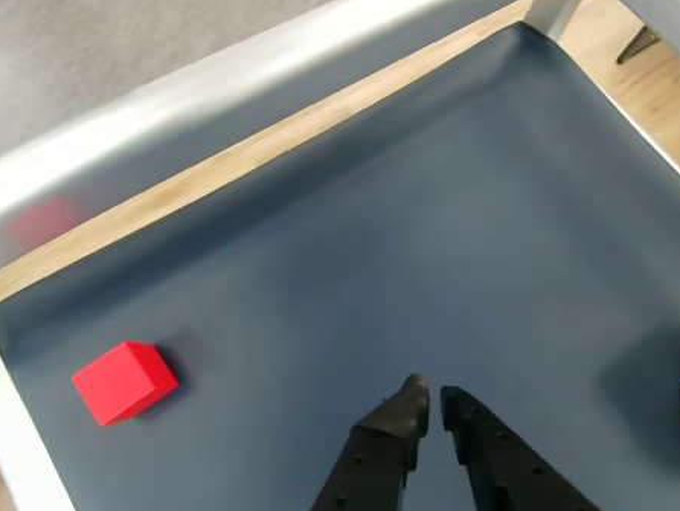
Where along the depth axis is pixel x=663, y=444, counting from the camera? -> The estimated depth of pixel x=663, y=444 from the camera is 214 mm.
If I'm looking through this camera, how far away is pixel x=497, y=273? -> The scene depth at pixel x=497, y=273 is 254 mm.
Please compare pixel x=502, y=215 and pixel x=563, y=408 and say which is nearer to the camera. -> Of pixel x=502, y=215 and pixel x=563, y=408, the lower depth value goes to pixel x=563, y=408.
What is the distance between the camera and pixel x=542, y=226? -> The distance from the camera to pixel x=542, y=226 is 262 mm.
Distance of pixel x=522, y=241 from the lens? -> The z-distance from the camera to pixel x=522, y=241 is 260 mm.
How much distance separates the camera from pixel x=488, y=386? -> Pixel x=488, y=386 appears at a camera distance of 231 mm.
